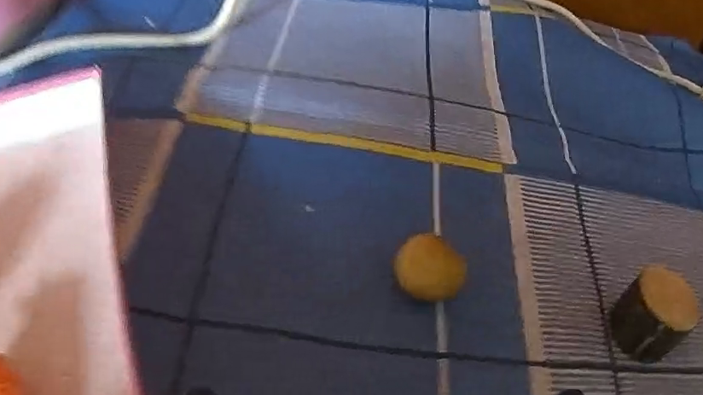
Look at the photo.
Is the small yellow fruit at 429,267 narrow enough to fit in a gripper that opens to 0.06 metres?
=> Yes
Tell me: right or left, which way does the dark cut stump at 653,312 have to move to be centred across the width of the photo?
=> Left
On the image's horizontal axis, does the small yellow fruit at 429,267 fall left or right of the dark cut stump at 653,312?
=> Left
